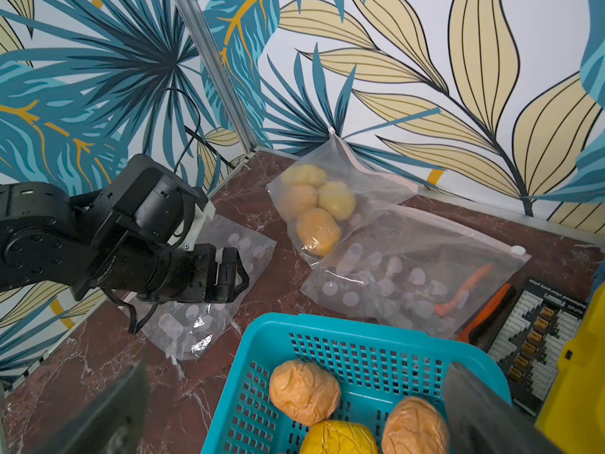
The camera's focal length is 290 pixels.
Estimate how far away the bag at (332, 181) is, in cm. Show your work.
True span: about 17.8 cm
Opposite edges: (312, 151), (362, 226)
Apparent span = sqrt((362 - 312)^2 + (226 - 151)^2) = 90 px
Distance from the camera = focal length * true span / apparent span = 290 * 17.8 / 90 = 57.4 cm
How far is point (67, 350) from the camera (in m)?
0.556
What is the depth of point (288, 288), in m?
0.501
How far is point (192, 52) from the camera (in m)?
0.693
